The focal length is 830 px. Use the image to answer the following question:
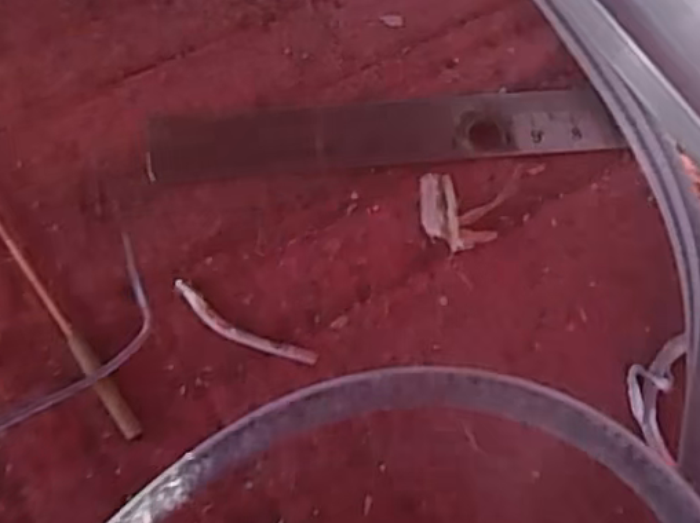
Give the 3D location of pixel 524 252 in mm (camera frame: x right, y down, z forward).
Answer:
(39, -2, 186)

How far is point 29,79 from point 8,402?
3.01 inches

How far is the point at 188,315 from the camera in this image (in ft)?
0.56

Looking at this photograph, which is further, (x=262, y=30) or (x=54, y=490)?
(x=262, y=30)

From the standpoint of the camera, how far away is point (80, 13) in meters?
0.20

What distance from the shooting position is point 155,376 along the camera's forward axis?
0.17 metres

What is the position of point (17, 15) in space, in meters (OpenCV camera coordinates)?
(-0.080, -0.059, 0.196)

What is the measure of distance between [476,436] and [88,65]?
122 mm

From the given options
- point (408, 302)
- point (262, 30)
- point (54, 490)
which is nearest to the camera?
point (54, 490)

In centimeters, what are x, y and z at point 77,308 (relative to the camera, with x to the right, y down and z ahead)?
(-5.6, 1.0, 16.9)

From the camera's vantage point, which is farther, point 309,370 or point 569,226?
point 569,226

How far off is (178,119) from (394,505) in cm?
9.8

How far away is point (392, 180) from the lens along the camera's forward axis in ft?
0.62

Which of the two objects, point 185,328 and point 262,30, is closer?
point 185,328

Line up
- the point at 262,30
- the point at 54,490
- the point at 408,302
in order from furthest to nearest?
the point at 262,30 > the point at 408,302 > the point at 54,490

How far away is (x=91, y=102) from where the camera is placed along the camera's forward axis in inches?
7.41

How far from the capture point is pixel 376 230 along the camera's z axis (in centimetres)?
18.4

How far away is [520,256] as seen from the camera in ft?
0.61

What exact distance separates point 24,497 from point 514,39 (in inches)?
6.06

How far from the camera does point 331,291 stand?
0.18m

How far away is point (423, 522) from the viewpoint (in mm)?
159

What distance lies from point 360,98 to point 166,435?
3.58 inches

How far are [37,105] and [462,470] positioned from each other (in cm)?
12.3
